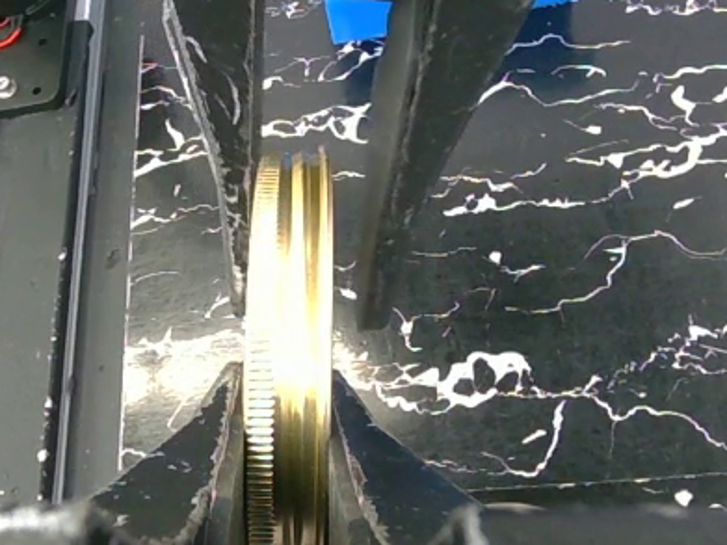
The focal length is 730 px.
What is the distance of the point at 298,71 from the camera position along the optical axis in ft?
1.435

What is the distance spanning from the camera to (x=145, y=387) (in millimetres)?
366

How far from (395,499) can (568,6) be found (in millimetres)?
411

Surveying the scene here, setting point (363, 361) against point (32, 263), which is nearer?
point (363, 361)

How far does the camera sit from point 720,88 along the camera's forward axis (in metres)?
0.401

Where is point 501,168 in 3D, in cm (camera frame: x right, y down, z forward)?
(7.2, -5.5, 39.6)

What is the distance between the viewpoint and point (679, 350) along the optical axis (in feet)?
1.137

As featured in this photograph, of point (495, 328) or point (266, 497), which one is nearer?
point (266, 497)

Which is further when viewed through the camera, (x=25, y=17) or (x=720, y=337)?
(x=25, y=17)

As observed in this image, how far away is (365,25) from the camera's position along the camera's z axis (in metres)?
0.405

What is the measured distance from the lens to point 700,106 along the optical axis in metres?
0.398

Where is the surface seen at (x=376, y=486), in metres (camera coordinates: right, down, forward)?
(0.001, 0.025, 0.086)

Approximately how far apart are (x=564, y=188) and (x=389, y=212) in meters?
0.265

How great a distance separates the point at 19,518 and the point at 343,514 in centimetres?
4.8

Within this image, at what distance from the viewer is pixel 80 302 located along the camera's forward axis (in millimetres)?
395

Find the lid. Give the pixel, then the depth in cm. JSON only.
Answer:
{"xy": [290, 376], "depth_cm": 10.6}

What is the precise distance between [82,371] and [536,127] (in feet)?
0.910

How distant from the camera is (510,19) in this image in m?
0.122
